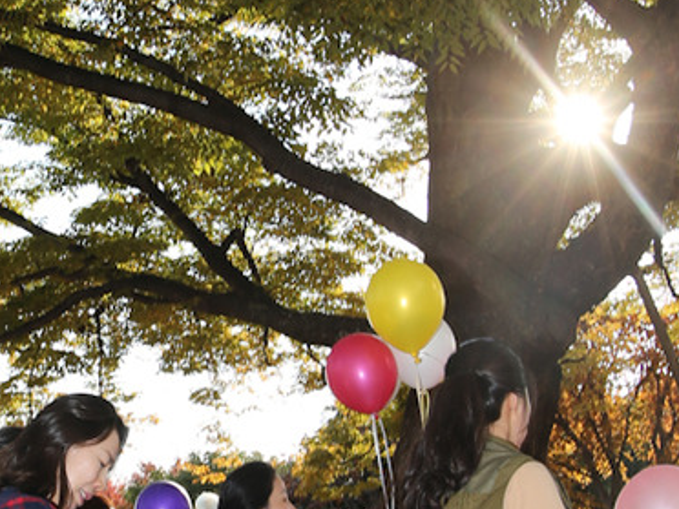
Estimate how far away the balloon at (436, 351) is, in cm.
598.8
